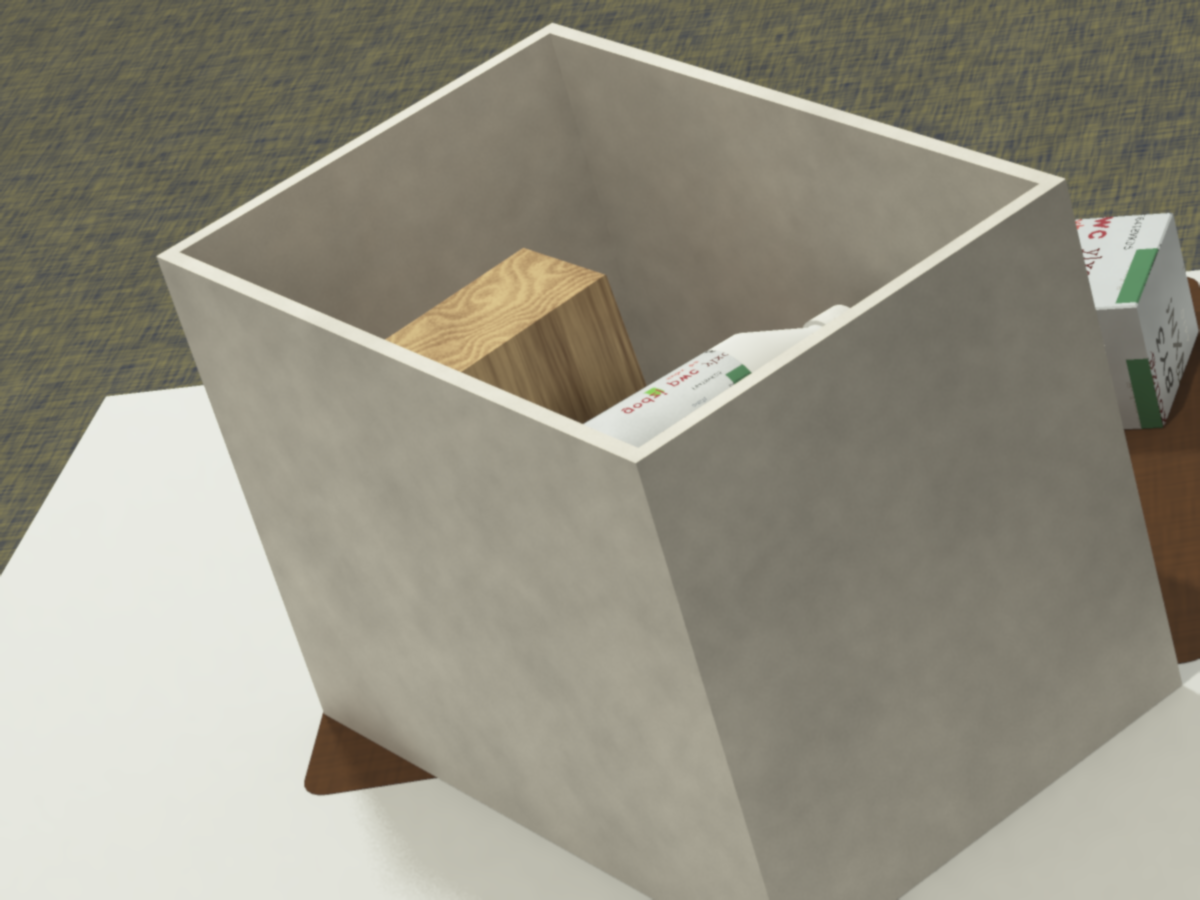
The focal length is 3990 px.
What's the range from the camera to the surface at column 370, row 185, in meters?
Maybe 1.57 metres.
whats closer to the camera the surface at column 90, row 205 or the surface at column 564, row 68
The surface at column 564, row 68 is in front.
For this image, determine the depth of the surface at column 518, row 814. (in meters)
About 1.53 metres from the camera.
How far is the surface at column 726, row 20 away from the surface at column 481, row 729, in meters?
2.11 metres or so.
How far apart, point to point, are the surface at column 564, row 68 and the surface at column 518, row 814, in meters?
Somewhere around 0.31 metres.
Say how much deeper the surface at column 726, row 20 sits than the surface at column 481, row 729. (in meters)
Around 2.05 metres deeper.
